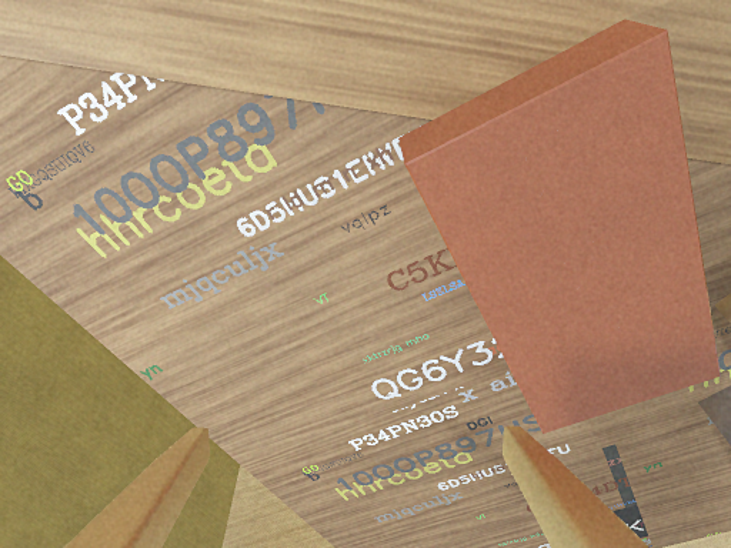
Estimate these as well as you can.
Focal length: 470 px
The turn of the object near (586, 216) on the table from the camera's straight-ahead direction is 26°.
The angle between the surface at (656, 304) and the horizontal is 0°.
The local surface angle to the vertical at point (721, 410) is 0°.
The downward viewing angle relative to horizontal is 56°.
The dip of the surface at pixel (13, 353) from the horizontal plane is 90°.
